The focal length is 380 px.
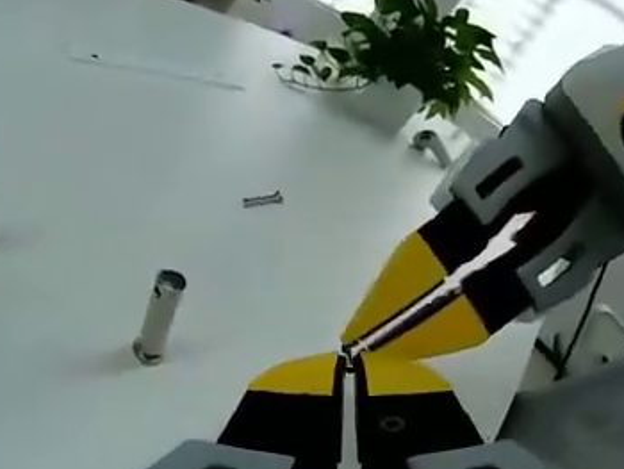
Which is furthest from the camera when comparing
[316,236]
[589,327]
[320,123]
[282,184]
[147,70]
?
[589,327]

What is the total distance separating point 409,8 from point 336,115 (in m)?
0.329

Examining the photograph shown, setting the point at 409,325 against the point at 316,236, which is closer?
the point at 409,325

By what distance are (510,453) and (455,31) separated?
36.64 inches

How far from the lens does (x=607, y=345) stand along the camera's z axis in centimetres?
133.4

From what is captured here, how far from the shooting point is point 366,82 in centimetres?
80.2

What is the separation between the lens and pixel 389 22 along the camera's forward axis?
2.657 ft

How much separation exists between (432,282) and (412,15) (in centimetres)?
83.2

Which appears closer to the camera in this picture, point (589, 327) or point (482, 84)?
point (482, 84)

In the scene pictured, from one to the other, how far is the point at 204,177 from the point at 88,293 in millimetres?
178

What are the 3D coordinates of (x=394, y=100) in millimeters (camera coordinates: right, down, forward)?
(190, -306, 817)

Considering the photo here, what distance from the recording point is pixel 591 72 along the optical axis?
0.325ft

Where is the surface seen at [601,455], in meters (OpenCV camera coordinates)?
(0.211, 0.179, 0.187)

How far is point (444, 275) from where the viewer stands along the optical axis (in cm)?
13.0

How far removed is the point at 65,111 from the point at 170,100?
15.0cm

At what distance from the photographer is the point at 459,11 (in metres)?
0.743

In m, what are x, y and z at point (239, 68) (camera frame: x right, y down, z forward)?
(-0.142, -0.310, 0.660)

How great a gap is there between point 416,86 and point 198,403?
2.609 feet

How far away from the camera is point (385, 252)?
0.413 m

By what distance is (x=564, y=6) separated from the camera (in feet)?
5.757

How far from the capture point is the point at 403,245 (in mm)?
133

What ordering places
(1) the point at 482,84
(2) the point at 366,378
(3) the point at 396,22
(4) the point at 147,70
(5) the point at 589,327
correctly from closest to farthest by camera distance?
(2) the point at 366,378 < (4) the point at 147,70 < (1) the point at 482,84 < (3) the point at 396,22 < (5) the point at 589,327

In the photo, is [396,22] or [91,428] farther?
[396,22]
